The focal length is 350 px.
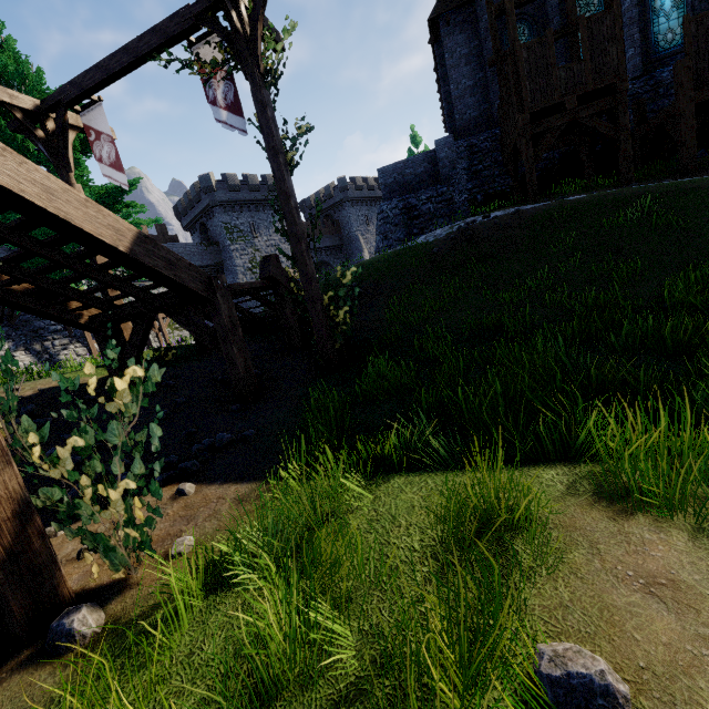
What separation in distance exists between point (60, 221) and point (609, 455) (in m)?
6.48

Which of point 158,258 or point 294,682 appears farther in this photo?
point 158,258

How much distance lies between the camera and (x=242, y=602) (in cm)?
233

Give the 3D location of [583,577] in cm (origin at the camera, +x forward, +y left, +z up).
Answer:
(193, -124, -121)

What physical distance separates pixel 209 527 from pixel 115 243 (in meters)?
4.18

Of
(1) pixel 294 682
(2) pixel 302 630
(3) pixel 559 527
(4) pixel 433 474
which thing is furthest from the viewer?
(4) pixel 433 474

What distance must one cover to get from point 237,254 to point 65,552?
41.3 m

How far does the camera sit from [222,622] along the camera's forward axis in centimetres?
222

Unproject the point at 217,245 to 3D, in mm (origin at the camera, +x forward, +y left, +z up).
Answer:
(41156, 15884, 12668)

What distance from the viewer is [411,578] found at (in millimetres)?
2191

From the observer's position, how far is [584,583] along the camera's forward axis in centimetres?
190

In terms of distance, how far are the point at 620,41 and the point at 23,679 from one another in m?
18.4

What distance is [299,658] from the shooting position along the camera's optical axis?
5.77ft

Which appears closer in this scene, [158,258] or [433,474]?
[433,474]

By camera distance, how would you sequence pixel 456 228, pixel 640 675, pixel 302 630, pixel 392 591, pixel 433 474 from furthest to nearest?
pixel 456 228 → pixel 433 474 → pixel 392 591 → pixel 302 630 → pixel 640 675

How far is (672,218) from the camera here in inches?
331

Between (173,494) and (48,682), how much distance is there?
2.03m

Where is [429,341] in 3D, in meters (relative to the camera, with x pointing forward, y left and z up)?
(7.98, -1.68, 0.29)

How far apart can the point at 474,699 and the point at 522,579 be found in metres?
0.69

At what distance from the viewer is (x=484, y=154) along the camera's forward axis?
18.6m

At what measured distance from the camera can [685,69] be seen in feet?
36.3

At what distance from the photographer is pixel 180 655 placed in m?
2.06

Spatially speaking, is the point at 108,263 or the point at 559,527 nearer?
the point at 559,527
